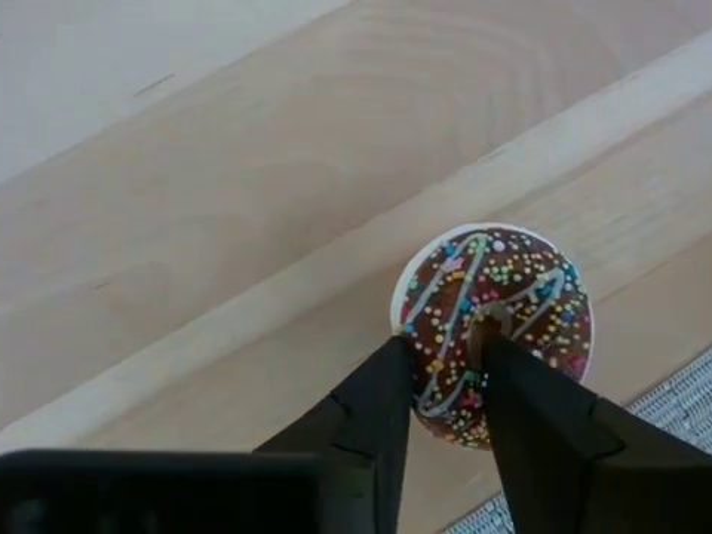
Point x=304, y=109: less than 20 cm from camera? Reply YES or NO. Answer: YES
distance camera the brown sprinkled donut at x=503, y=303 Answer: 10.0 cm
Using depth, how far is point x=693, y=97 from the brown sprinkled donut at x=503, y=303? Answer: 8.0 cm
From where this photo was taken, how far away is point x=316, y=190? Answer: 11.5 cm
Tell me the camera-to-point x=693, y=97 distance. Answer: 12.0 cm
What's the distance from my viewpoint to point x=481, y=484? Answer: 11.8 cm
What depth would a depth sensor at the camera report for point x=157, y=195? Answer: 11.3 cm
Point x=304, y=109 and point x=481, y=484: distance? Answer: 10.2 cm
